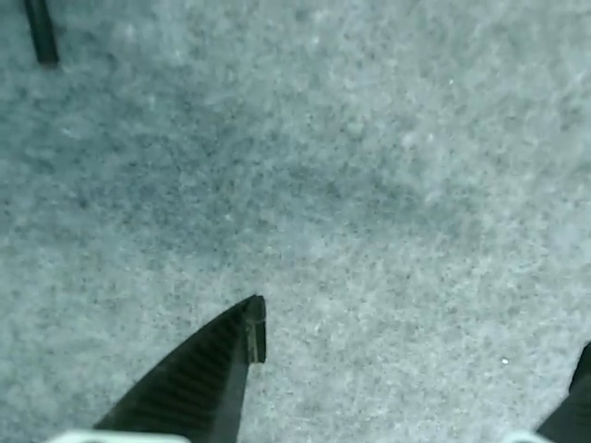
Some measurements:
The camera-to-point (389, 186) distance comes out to 13.7 centimetres.
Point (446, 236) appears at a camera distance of 14.3 centimetres.
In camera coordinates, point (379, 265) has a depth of 14.3 centimetres.
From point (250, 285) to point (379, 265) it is 4.5 centimetres.
